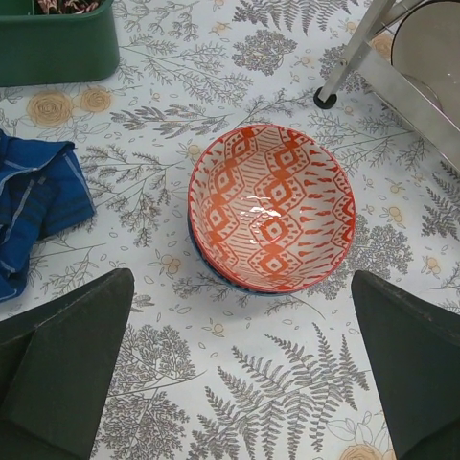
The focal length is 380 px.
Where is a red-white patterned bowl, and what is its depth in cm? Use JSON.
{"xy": [272, 206], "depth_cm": 30.1}
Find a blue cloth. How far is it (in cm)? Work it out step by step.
Position in the image: (4, 220)
Opposite edges: (20, 138), (20, 293)
Size in pixels = 293 - 138 = 155 px
Physical size ≈ 11.5 cm
Depth = focal length * physical size / size in pixels = 380 * 11.5 / 155 = 28.2 cm
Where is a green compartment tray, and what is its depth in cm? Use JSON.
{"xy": [33, 48], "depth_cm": 29.8}
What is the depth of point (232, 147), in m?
0.265
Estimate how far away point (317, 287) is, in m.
0.332
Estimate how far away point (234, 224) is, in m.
0.290
